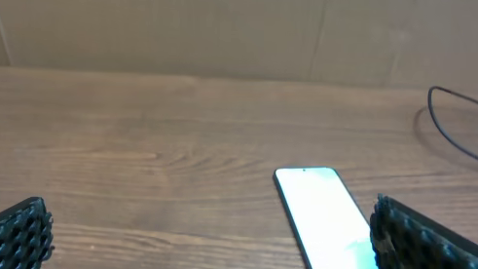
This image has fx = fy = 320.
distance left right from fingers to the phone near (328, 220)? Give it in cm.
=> 12.6 right
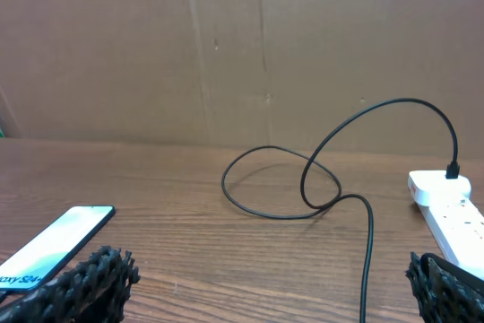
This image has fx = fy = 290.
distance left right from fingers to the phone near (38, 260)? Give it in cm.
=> 29.1 left
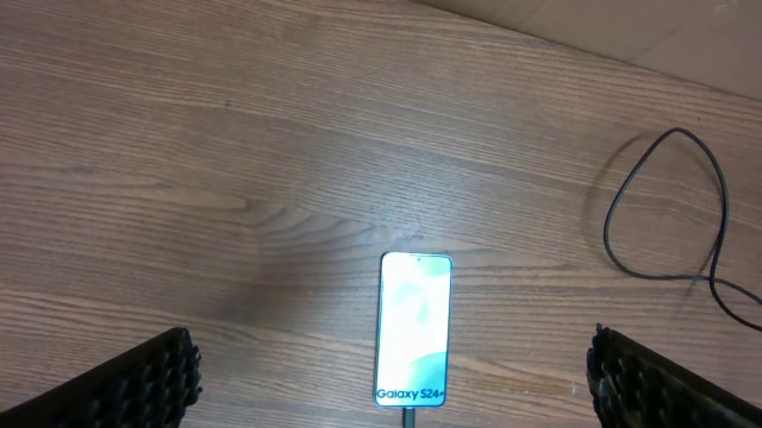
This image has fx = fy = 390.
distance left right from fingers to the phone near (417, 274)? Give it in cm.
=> 3.7 right
